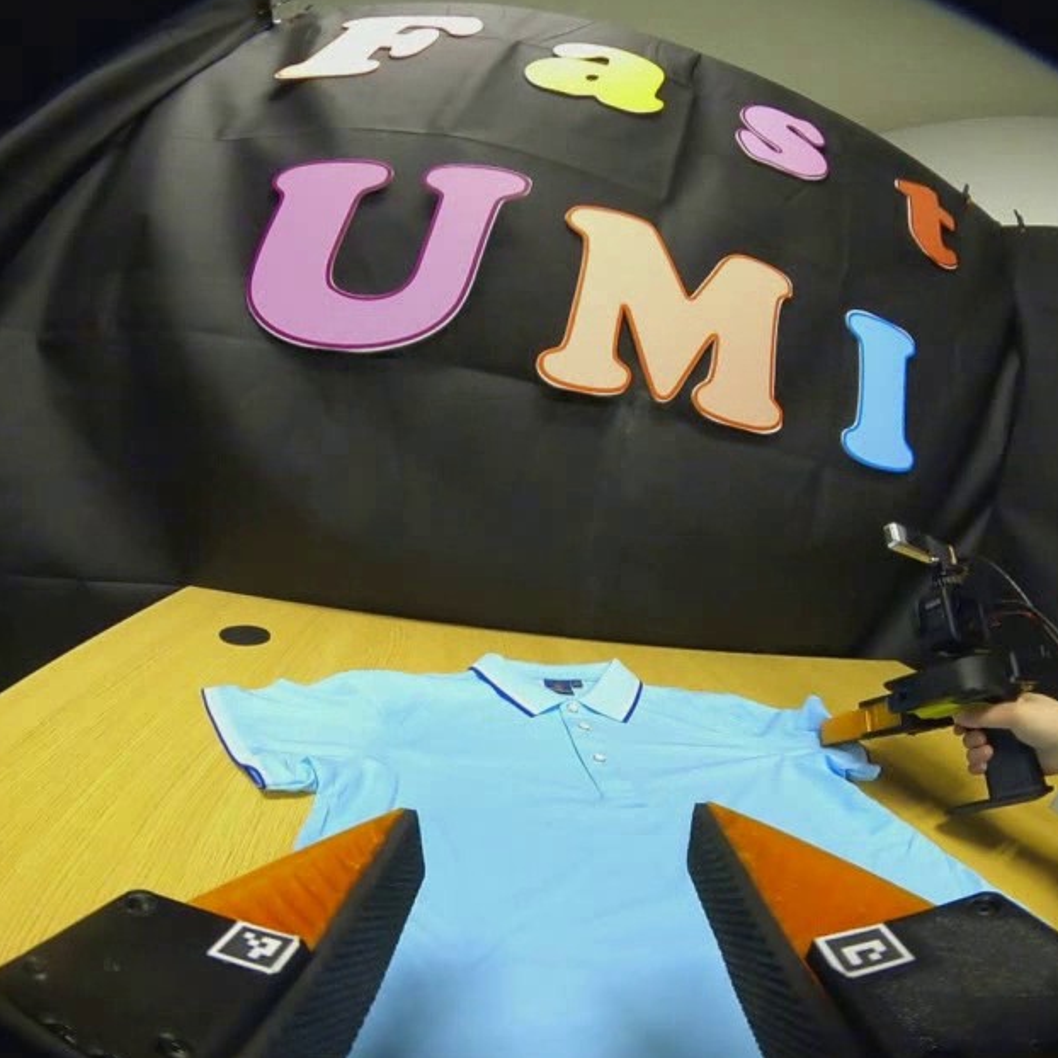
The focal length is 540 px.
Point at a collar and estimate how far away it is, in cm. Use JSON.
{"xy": [608, 693], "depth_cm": 48.6}
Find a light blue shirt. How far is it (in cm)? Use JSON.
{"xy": [570, 752], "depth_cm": 38.4}
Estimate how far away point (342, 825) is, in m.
0.252
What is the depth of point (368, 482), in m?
0.579
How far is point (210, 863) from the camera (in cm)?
19.2
